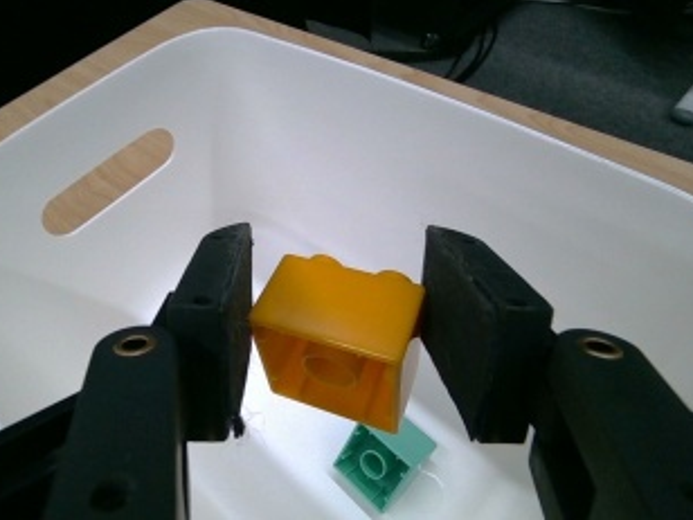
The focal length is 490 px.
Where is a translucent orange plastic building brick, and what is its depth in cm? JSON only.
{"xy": [340, 336], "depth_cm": 9.5}
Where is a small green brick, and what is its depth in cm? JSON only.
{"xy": [381, 460], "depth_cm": 23.8}
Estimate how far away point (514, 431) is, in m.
0.080
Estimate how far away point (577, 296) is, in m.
0.198
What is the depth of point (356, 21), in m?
1.323
